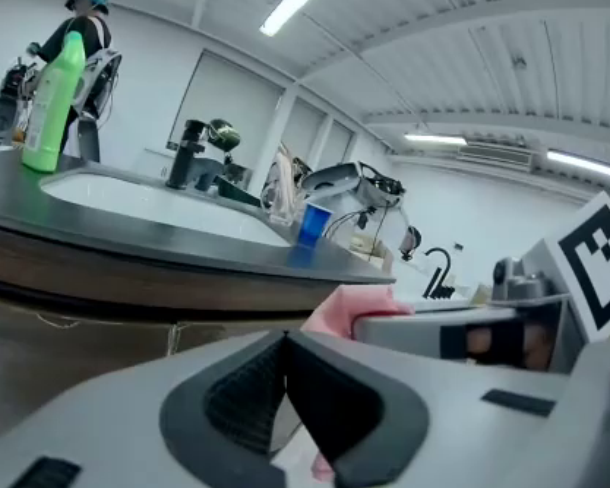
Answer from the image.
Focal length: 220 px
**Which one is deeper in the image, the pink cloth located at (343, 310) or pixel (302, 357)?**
the pink cloth located at (343, 310)

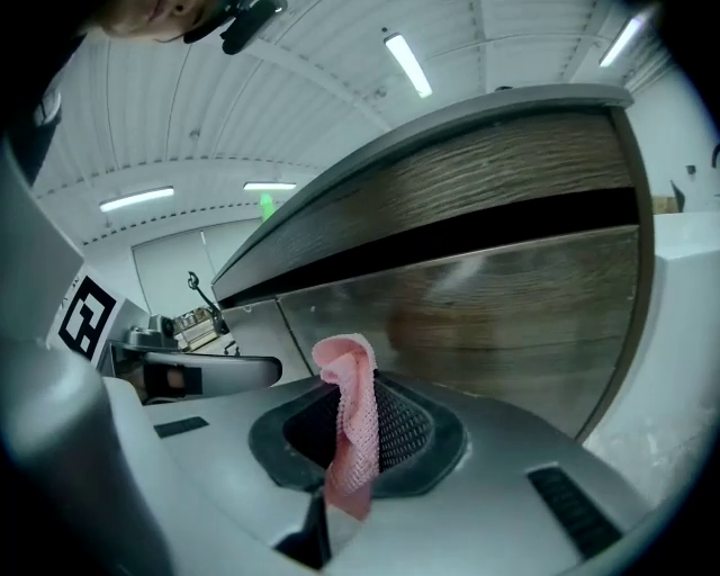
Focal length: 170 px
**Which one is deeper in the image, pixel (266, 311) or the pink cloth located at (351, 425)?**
pixel (266, 311)

